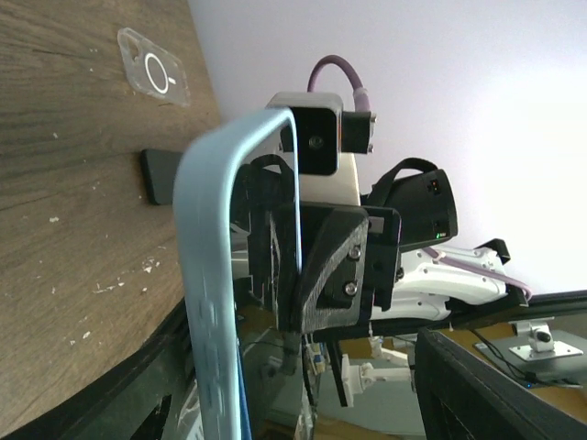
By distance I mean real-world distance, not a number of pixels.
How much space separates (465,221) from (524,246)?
5.58 inches

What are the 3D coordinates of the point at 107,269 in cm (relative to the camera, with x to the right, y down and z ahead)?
(-18.9, 4.6, 35.5)

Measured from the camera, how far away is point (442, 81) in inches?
27.55

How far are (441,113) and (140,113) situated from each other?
1.842 feet

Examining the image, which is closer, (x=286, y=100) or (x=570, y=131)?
(x=286, y=100)

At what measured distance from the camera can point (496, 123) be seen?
2.327 ft

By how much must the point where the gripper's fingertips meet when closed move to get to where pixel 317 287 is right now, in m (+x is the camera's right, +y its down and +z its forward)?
(0.008, -0.007, 0.062)

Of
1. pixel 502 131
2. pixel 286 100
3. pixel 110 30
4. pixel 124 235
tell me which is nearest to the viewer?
pixel 286 100

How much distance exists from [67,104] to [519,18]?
74.4cm

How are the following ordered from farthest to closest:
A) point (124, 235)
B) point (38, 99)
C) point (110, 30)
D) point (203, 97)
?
point (203, 97) → point (110, 30) → point (124, 235) → point (38, 99)

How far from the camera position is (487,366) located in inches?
2.79

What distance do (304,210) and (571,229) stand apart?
2.599 ft

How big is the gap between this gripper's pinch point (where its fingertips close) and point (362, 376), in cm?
152.4

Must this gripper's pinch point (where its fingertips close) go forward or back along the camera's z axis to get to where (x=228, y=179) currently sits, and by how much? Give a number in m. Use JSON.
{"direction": "back", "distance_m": 0.023}

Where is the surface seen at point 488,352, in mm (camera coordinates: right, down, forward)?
(437, 296, 813)

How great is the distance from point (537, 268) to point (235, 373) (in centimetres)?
90.1

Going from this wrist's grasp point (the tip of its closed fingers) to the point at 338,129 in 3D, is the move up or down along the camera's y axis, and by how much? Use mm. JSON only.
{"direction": "up", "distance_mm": 85}

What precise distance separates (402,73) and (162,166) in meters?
0.50

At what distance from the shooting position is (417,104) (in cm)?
72.0

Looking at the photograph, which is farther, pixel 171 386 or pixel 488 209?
pixel 488 209

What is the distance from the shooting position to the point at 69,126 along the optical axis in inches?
13.35

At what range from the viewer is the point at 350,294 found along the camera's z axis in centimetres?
20.0

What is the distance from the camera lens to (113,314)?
13.83 inches

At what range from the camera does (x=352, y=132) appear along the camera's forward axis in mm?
200

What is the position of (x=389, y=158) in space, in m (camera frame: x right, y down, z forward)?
(0.196, -0.138, 0.763)

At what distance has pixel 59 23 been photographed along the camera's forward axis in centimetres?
35.0

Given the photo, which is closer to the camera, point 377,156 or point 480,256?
point 480,256
